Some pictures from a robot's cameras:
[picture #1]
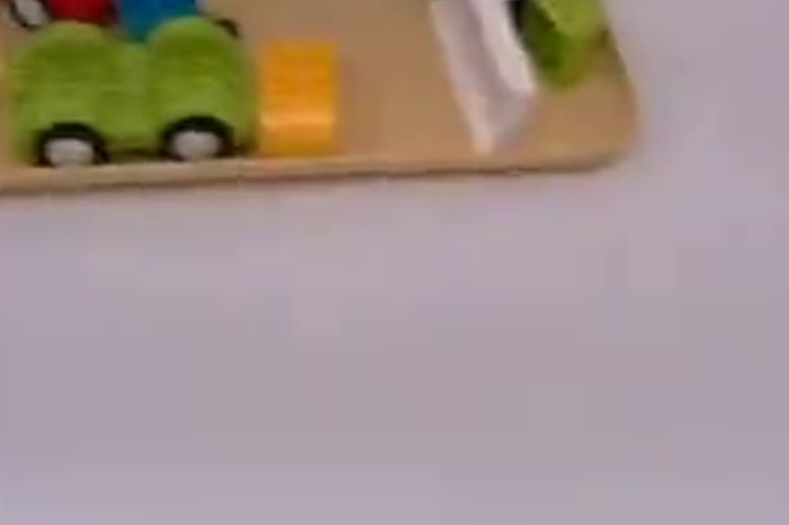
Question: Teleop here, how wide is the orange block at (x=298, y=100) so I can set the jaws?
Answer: Something like 0.033 m.

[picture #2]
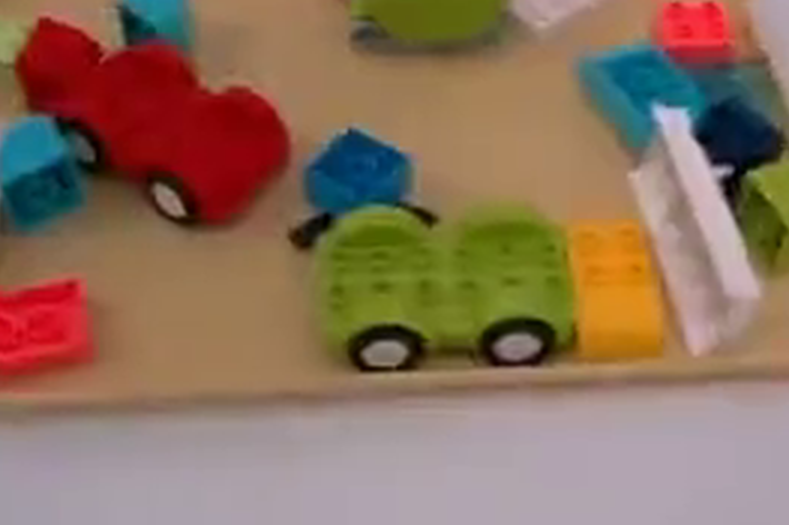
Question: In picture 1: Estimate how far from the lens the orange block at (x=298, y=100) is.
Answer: I'd say 0.476 m.

